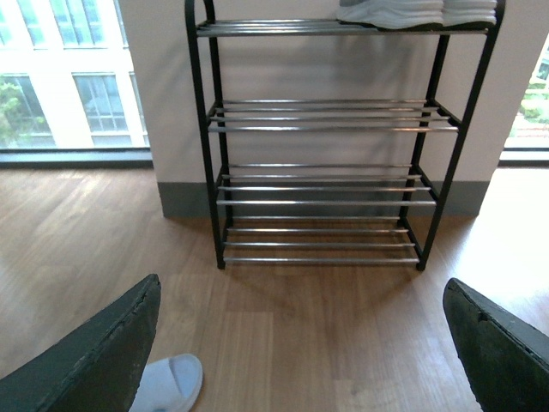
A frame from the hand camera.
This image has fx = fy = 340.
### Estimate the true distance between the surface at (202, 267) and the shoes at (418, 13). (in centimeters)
66.8 cm

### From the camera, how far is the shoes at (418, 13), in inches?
18.3 in

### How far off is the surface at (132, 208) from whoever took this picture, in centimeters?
106.2 cm

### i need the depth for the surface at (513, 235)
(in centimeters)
92.6 cm

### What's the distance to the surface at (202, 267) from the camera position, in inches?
32.9 in

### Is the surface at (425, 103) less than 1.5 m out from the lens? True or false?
True

